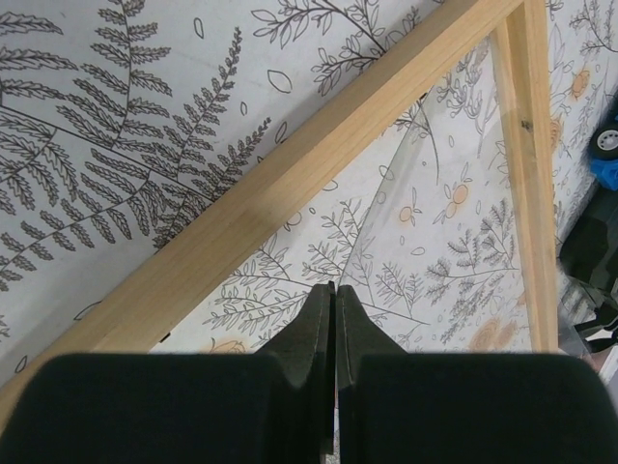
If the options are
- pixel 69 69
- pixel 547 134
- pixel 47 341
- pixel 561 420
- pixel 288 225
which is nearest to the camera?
pixel 561 420

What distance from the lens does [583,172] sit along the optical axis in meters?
0.31

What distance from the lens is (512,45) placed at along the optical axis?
0.19m

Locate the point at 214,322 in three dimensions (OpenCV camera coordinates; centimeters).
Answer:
(-3.6, 3.5, 16.2)

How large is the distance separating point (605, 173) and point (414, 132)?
202 millimetres

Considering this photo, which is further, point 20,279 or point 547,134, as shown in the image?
point 547,134

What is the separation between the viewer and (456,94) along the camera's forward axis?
18.6 cm

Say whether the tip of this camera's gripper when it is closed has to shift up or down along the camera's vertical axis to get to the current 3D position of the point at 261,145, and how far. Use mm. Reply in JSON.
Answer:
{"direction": "up", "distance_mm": 49}

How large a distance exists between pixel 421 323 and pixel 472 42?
6.30 inches

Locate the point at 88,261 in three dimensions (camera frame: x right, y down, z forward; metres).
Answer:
(-0.064, 0.009, 0.126)

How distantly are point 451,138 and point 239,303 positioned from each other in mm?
125

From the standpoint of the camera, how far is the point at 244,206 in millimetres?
139

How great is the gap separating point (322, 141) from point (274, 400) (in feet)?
0.38

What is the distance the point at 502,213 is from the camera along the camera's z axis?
0.837 feet

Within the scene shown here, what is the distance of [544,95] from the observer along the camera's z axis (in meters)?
0.21

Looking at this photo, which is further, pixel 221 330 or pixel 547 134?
pixel 547 134

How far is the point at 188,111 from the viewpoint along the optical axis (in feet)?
0.41

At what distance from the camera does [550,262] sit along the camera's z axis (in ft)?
0.98

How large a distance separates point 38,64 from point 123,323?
0.239 ft

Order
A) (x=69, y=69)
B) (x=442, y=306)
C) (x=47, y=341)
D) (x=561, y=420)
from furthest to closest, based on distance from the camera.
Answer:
(x=442, y=306)
(x=47, y=341)
(x=69, y=69)
(x=561, y=420)

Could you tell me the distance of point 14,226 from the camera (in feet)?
0.37

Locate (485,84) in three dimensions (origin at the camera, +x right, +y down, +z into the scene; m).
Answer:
(0.086, -0.072, 0.196)

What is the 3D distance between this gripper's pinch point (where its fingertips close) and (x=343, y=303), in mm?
31

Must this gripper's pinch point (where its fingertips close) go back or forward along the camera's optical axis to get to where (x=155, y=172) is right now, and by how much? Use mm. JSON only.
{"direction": "back", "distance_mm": 22}

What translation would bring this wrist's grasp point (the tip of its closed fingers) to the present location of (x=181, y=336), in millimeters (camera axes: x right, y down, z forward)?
(-56, 18, 7)

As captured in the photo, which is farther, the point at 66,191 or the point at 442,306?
the point at 442,306
